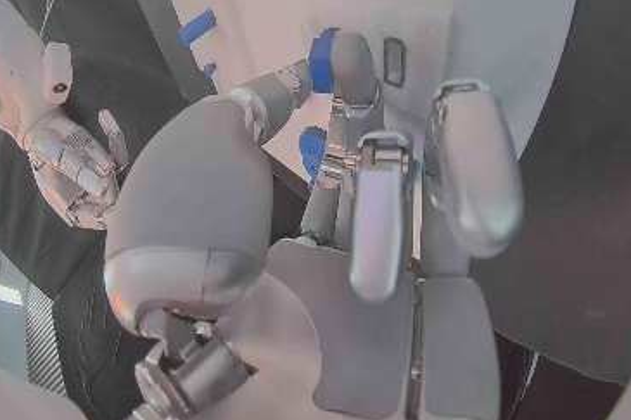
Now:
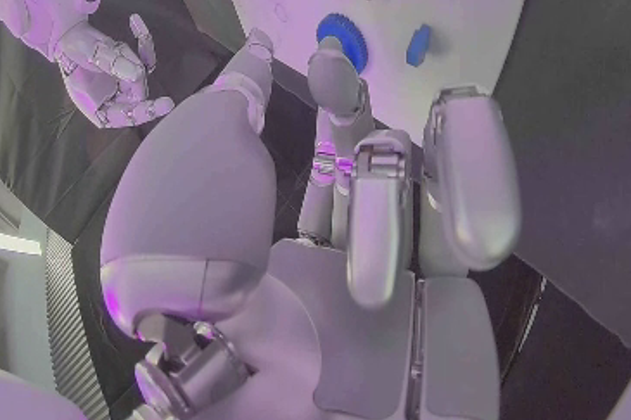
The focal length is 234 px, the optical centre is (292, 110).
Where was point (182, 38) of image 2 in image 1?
[168, 99]
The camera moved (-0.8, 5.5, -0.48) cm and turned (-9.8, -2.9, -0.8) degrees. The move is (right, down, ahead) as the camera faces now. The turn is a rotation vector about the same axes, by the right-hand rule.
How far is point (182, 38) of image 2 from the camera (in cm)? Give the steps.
Match in image 1: (168, 99)
Lens distortion: too large to triangulate
Depth by eye ≈ 115.3 cm
